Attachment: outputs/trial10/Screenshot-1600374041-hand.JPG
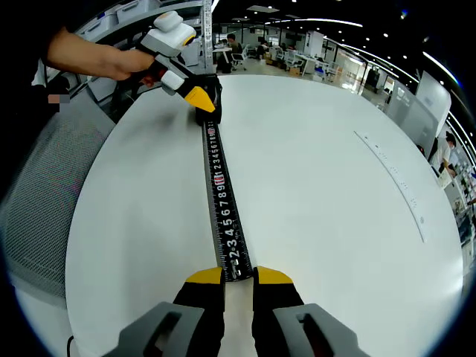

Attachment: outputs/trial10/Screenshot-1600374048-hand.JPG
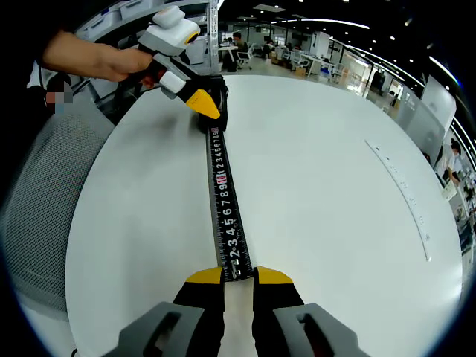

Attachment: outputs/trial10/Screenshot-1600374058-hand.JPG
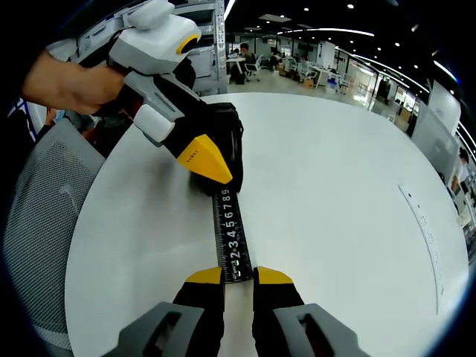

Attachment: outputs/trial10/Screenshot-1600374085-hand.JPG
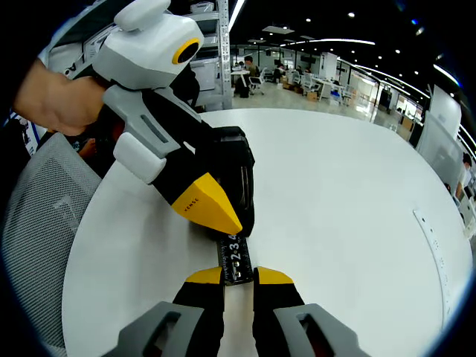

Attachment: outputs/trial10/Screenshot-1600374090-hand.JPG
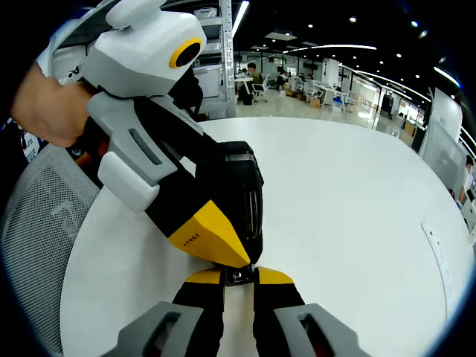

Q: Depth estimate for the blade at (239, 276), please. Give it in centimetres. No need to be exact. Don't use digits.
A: Eleven centimetres.
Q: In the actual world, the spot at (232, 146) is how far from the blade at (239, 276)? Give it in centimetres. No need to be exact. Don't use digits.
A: Ten centimetres.
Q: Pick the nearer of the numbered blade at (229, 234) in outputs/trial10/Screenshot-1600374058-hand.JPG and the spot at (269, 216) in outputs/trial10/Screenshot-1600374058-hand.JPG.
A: The numbered blade at (229, 234) in outputs/trial10/Screenshot-1600374058-hand.JPG.
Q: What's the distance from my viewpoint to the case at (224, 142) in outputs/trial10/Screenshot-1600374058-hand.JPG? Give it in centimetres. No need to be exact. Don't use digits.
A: Fifteen centimetres.
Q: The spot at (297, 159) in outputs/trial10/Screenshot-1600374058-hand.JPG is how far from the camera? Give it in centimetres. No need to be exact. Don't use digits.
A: Twenty-two centimetres.
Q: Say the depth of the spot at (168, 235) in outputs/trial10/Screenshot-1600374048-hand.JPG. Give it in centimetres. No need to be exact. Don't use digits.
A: Fourteen centimetres.
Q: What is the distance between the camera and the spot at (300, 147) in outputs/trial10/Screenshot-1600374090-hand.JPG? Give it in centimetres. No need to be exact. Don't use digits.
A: Twenty-nine centimetres.
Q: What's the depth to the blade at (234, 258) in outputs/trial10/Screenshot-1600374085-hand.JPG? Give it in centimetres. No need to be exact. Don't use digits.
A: Twelve centimetres.
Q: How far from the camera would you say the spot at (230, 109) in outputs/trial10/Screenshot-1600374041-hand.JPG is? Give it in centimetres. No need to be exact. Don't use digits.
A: Twenty-nine centimetres.
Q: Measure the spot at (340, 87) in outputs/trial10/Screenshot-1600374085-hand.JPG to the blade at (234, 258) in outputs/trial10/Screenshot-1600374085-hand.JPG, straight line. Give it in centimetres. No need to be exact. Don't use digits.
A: Five hundred eighteen centimetres.
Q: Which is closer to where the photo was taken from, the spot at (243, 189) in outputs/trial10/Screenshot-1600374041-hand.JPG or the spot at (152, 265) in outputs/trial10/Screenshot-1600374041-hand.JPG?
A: The spot at (152, 265) in outputs/trial10/Screenshot-1600374041-hand.JPG.
